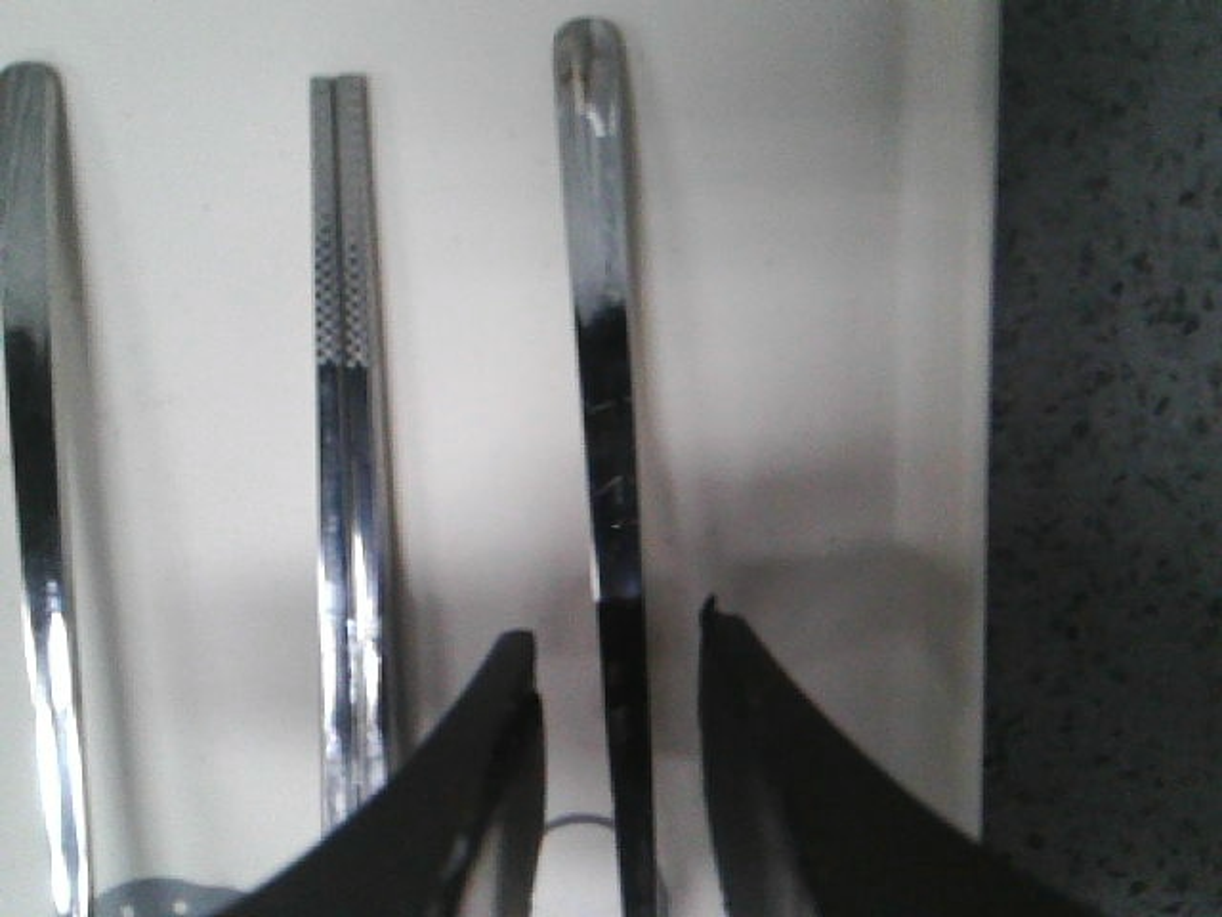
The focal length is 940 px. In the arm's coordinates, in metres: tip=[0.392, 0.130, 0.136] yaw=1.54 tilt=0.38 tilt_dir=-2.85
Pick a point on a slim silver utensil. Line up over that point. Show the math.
Slim silver utensil: pixel (41, 277)
Spot straight below the gripper: (643, 660)
Gap right in the picture ≈ -0.087 m
Gap up in the picture ≈ 0.056 m
Picture right, in the arm's axes = (cos(yaw), sin(yaw)) = (cos(1.54), sin(1.54)) = (0.031, 1.000)
Picture up, in the arm's axes = (-sin(yaw), cos(yaw)) = (-1.000, 0.031)
Move = gap right × picture right + gap up × picture up = -0.087 × (0.031, 1.000) + 0.056 × (-1.000, 0.031) = (-0.059, -0.085) m
Goal = tip + move = (0.392, 0.130) + (-0.059, -0.085) = (0.333, 0.045) m
Length of the move = √((-0.059)² + (-0.085)²) = 0.103 m
Already lined up (within 0.02 m)? 0.103 ≥ 0.02, so no
